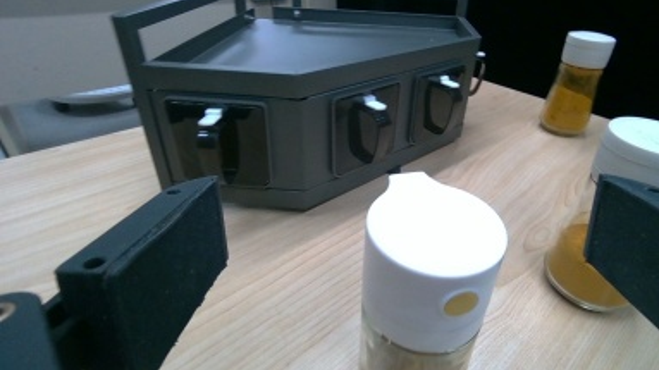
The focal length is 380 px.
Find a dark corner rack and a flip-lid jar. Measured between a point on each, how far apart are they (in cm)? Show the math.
Dark corner rack: at (301, 88), depth ≈ 33.1 cm
Flip-lid jar: at (434, 260), depth ≈ 16.1 cm
Difference in the image plane ≈ 13.9 cm
Depth difference = 33.1 - 16.1 = 17.0 cm
Total distance = √(difference in the image plane² + depth difference²) = √(13.9² + 17.0²) = 22.0 cm
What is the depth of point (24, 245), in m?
0.352
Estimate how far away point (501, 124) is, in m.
0.607
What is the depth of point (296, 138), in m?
0.355
